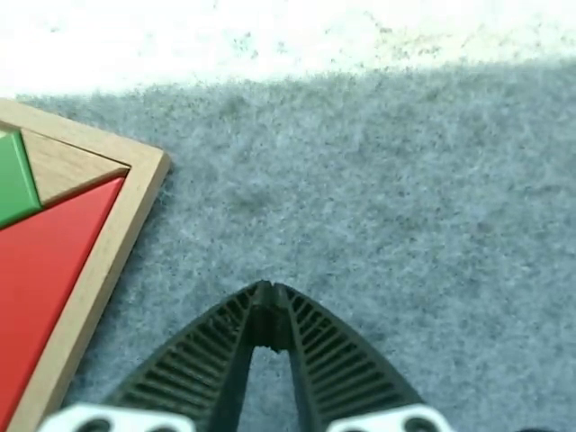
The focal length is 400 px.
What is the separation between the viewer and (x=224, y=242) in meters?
0.151

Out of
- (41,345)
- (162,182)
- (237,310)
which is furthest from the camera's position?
(162,182)

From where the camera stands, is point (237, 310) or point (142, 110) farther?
point (142, 110)

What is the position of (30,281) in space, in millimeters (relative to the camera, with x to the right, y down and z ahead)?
(-93, 23, 141)

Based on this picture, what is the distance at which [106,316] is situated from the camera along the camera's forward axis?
0.147 metres

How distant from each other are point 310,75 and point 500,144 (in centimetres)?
7.9

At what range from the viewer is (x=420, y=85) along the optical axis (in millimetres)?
164

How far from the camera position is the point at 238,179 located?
15.7cm

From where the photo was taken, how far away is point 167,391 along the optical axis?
0.085 meters

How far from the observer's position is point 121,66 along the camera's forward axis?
0.567ft

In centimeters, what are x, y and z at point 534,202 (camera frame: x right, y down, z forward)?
(8.7, -0.5, 15.0)

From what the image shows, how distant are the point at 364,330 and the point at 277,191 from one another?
60 mm

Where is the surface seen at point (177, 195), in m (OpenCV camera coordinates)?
(-0.047, -0.008, 0.157)

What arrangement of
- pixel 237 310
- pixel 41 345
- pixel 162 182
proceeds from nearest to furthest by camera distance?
pixel 237 310, pixel 41 345, pixel 162 182

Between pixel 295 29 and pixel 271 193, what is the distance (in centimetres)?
7.4

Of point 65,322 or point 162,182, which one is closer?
point 65,322

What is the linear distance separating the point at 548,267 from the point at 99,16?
8.21 inches

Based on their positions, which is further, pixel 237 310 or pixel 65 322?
pixel 65 322

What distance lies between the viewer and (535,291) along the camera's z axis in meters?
0.142

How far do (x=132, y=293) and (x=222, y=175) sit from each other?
0.055m

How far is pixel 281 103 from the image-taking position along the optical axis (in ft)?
0.541

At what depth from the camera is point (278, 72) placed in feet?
0.553

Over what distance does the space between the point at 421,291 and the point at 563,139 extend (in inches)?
3.18
